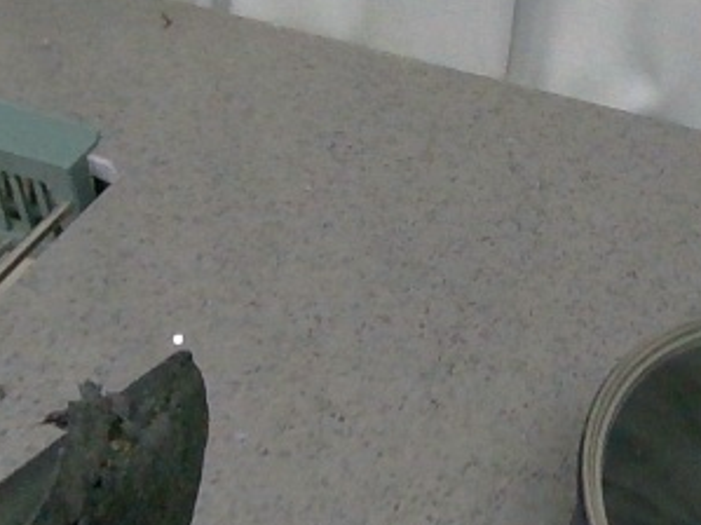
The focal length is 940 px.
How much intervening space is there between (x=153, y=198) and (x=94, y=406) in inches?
17.47

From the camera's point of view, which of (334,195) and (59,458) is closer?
(59,458)

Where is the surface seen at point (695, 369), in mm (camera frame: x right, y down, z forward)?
(124, 39, 327)

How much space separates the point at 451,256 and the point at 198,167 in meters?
0.158

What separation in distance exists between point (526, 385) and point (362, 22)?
0.314m

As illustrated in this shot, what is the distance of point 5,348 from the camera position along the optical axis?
0.451m

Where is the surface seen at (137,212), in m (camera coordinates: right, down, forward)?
(-0.112, -0.027, 0.522)

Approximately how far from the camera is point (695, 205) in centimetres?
53.0

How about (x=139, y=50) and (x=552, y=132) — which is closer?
(x=552, y=132)

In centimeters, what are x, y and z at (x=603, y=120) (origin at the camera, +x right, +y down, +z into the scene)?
(16.5, -9.3, 59.3)

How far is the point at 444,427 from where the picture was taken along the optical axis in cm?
41.2

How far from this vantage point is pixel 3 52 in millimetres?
640

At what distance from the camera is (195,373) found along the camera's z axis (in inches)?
4.02

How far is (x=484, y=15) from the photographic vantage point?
0.597 metres

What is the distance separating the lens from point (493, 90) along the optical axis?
0.616 metres

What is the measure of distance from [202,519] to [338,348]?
103mm

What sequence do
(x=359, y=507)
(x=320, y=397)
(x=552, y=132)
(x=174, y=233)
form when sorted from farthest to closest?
1. (x=552, y=132)
2. (x=174, y=233)
3. (x=320, y=397)
4. (x=359, y=507)

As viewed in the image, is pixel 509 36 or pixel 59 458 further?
pixel 509 36

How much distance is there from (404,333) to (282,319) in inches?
2.31

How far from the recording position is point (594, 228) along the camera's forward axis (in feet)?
1.686

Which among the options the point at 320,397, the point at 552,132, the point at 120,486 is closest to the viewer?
the point at 120,486

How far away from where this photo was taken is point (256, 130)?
57.7 centimetres

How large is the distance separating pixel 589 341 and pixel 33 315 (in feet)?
0.865
